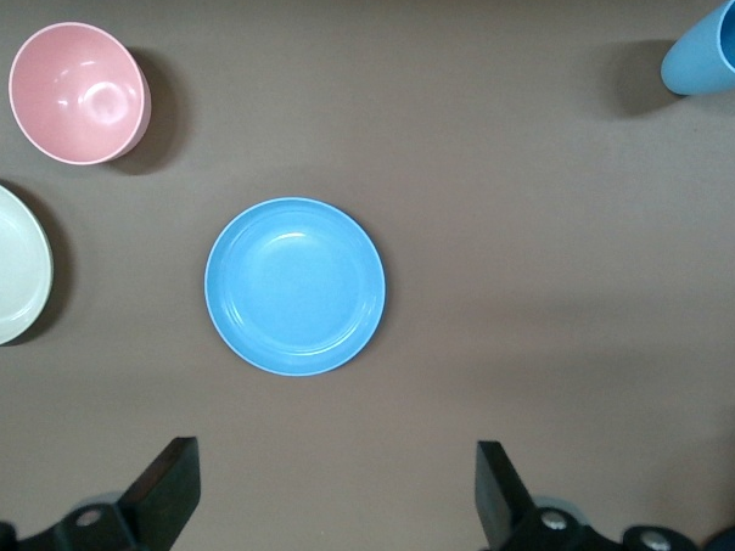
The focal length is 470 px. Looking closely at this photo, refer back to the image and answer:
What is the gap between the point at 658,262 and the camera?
1.706 feet

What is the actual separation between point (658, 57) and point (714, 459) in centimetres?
46.4

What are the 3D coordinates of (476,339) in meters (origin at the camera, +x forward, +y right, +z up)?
(0.539, 0.125, -0.074)

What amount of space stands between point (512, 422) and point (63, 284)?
55.0 cm

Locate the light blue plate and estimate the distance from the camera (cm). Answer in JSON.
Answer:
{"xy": [295, 286], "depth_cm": 53.3}

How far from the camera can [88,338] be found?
556 millimetres

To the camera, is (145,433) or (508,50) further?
(145,433)

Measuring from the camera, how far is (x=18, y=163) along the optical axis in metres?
0.533

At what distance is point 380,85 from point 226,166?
0.190 metres

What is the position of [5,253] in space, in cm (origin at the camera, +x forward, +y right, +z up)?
(53.4, -41.1, 2.5)

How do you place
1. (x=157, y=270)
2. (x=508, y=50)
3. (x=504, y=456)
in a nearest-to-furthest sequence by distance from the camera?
(x=504, y=456) < (x=508, y=50) < (x=157, y=270)

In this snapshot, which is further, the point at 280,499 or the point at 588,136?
the point at 280,499

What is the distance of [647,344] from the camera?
0.532 m

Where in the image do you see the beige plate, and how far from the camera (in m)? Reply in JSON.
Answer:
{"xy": [7, 263], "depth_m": 0.536}

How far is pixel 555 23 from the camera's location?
0.493 m

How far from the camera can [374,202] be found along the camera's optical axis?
524 mm

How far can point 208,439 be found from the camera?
22.31 inches

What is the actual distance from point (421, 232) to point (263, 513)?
1.293 ft

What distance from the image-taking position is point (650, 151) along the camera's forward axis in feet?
1.659
